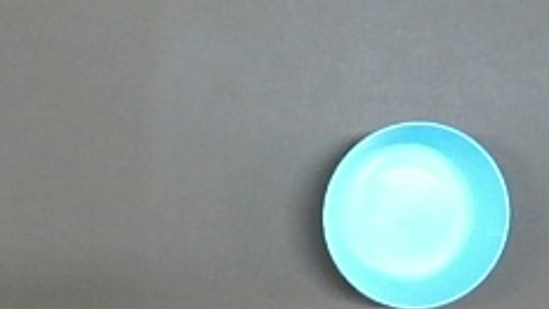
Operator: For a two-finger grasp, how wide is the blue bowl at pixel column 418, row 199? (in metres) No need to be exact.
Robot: roughly 0.12 m
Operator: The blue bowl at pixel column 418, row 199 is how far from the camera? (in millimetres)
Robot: roughly 624 mm
